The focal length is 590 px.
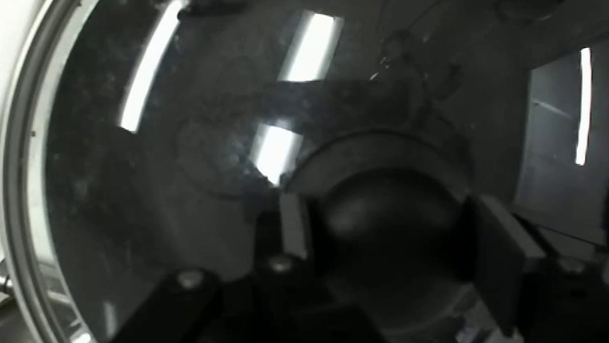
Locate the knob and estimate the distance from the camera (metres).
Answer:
(393,215), 0.161 metres

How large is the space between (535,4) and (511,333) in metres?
0.125

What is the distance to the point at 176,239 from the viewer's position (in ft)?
0.691

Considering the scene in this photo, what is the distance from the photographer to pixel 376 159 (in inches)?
6.86

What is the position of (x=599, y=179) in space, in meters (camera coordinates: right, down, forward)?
(0.108, 0.003, 0.221)

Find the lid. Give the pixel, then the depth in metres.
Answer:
[373,101], 0.206 metres

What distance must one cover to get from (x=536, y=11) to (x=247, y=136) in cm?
11.2

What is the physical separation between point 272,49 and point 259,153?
38 mm

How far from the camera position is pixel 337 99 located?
8.04 inches

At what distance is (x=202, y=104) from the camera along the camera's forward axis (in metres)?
0.207

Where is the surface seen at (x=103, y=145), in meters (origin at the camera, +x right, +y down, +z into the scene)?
(-0.074, -0.010, 0.213)

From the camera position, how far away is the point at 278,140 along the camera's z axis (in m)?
0.203

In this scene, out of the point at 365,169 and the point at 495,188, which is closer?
the point at 365,169

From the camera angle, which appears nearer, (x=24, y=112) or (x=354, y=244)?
(x=354, y=244)

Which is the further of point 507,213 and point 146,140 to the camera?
point 146,140

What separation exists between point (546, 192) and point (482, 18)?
0.223 feet

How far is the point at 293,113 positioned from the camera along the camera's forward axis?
0.204m

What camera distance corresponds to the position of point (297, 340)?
98 millimetres

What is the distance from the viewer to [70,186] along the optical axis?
0.704ft
